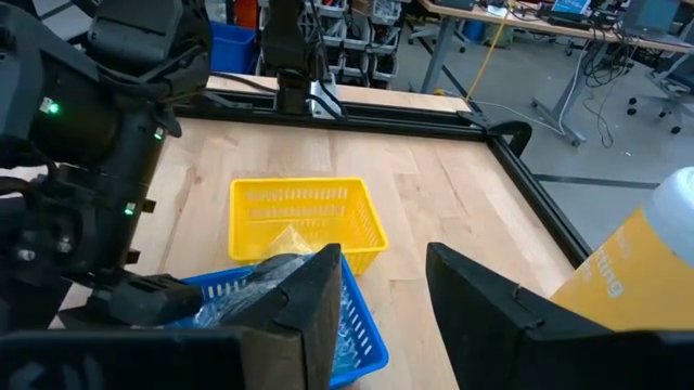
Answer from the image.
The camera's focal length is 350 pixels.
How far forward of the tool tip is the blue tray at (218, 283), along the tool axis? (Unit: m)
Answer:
0.148 m ahead.
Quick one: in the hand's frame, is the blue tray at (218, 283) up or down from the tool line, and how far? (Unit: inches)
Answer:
Move 4.4 in down.
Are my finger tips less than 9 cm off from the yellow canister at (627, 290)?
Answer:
no
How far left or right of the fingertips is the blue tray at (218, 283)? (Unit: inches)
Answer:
My estimate is 4.6 in to the left.
